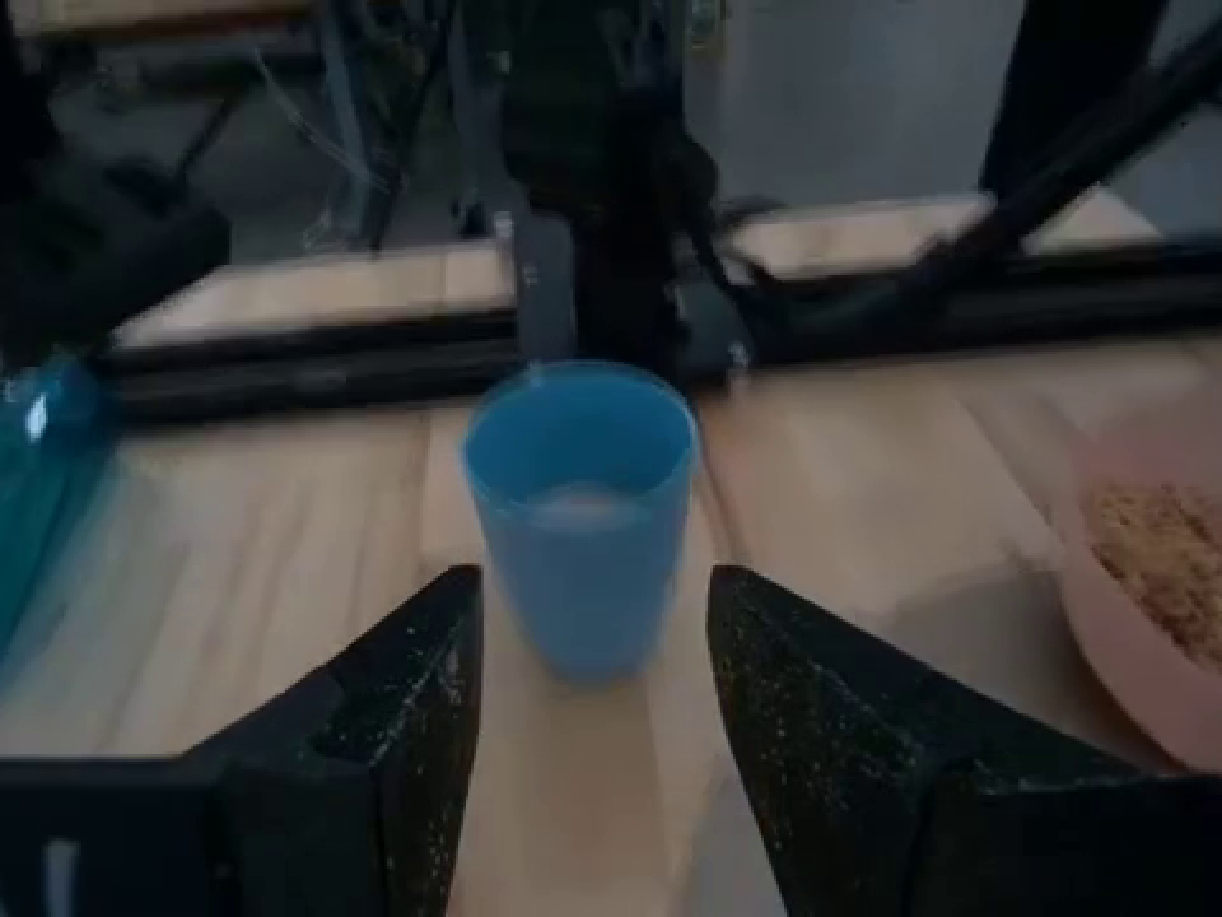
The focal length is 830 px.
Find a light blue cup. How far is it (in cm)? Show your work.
Location: (584, 436)
Edge pixels: (544, 655), (596, 362)
Apparent span = √((596 − 544)² + (655 − 362)²) = 298 px
Actual span ≈ 10.3 cm
Distance from the camera = focal length × actual span / apparent span = 830 × 10.3 / 298 = 28.7 cm
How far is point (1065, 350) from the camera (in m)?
0.438
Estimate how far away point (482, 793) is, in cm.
28.5
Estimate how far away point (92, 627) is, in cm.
35.8
